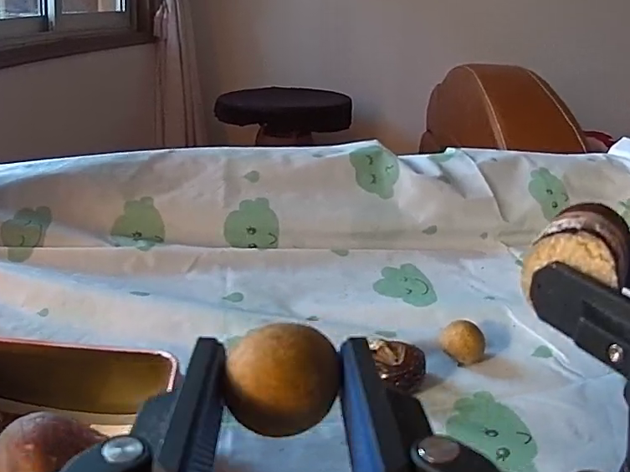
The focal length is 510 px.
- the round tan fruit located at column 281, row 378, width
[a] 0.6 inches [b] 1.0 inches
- b
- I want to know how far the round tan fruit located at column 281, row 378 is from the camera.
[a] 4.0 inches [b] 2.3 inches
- a
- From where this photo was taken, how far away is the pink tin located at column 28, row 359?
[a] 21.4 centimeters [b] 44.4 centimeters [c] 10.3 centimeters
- a
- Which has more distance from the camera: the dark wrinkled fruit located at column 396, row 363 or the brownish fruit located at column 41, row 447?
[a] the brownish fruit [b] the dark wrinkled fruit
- b
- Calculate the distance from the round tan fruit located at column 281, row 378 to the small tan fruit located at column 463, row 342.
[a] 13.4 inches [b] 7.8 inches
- b
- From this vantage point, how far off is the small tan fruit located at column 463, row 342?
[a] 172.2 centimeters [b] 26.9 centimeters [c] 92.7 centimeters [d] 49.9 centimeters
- b
